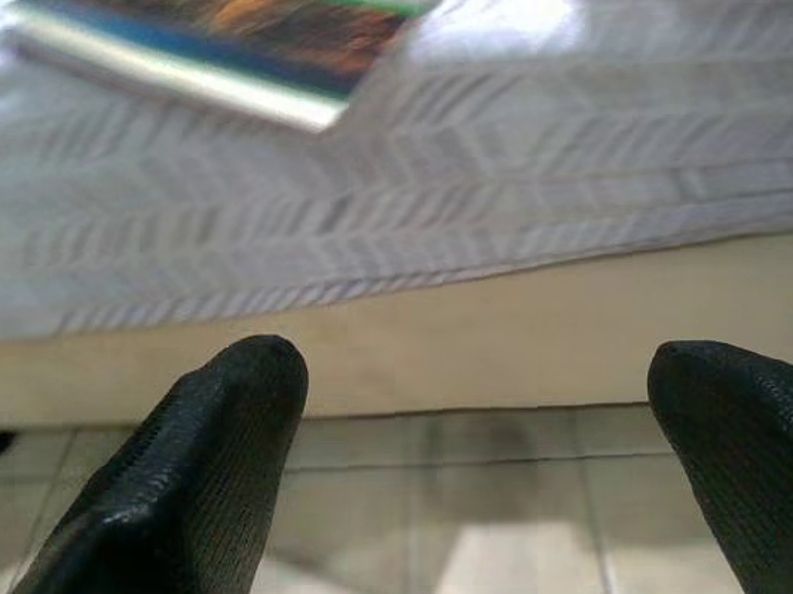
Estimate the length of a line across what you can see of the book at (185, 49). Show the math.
True size: about 20.0 cm
Opposite edges: (24, 49), (382, 49)
Size in the image = 382 - 24 = 358 px
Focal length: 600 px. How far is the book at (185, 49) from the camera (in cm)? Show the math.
Depth = focal length * true size / size in the image = 600 * 20.0 / 358 = 33.5 cm
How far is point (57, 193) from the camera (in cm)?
37.5
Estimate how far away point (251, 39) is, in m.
0.316
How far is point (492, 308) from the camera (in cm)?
45.9
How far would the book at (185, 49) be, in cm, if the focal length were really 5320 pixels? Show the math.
Depth = focal length * true size / size in the image = 5320 * 20.0 / 358 = 297.2 cm
